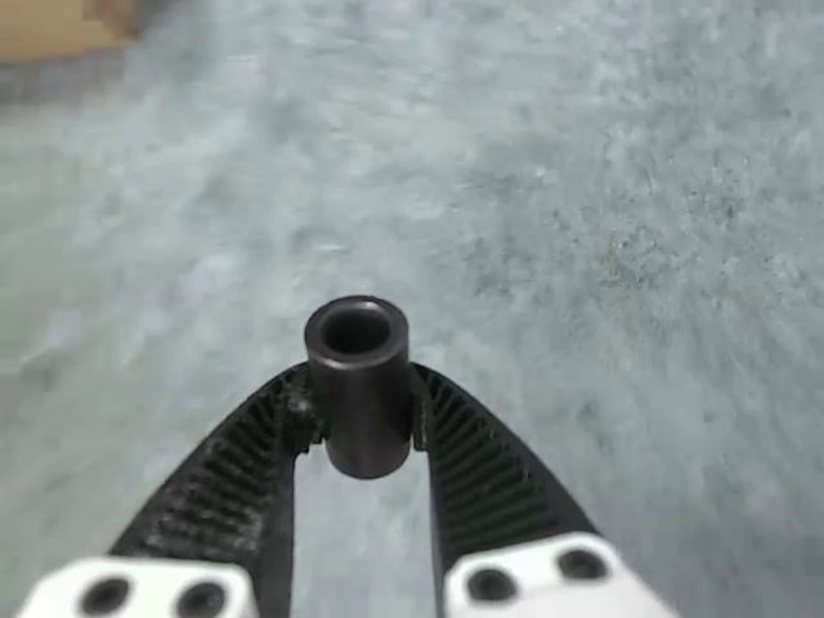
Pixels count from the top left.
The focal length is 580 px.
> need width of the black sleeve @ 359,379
approx. 1.9 cm
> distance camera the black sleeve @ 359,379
approx. 10.4 cm
